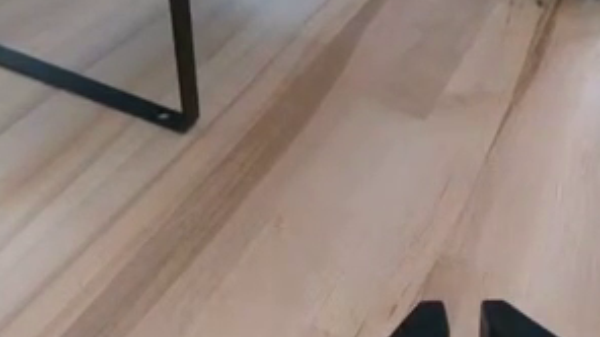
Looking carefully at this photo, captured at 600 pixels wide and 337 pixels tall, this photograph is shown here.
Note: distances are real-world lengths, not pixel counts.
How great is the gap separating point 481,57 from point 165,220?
270 mm

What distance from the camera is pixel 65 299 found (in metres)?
0.322

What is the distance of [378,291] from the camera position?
12.96 inches

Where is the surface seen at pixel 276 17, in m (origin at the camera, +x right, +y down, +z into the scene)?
(-0.015, -0.113, 0.514)

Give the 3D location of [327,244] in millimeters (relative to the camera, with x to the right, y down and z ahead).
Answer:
(15, 41, 351)

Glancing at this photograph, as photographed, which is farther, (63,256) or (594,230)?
(594,230)

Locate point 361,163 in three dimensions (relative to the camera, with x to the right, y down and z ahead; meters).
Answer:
(0.038, -0.003, 0.399)

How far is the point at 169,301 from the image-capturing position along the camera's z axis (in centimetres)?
32.3

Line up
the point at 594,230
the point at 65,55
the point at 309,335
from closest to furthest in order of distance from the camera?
the point at 309,335 < the point at 594,230 < the point at 65,55

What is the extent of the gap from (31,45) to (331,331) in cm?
29.3

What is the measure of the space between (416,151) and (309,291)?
12.8 cm

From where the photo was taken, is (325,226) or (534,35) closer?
(325,226)

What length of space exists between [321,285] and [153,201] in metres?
0.105

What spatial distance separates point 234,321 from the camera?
314 mm

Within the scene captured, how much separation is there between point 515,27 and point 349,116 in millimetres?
191

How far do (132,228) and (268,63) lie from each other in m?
0.166

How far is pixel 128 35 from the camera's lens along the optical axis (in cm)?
48.6

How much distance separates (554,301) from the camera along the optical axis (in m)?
0.327

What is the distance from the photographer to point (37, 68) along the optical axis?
1.483 ft

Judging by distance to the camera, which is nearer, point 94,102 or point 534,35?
point 94,102

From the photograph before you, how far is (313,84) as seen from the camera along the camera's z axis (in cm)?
45.6

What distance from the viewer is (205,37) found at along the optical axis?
49.0cm

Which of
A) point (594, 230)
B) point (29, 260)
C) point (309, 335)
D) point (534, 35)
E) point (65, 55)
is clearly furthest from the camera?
point (534, 35)
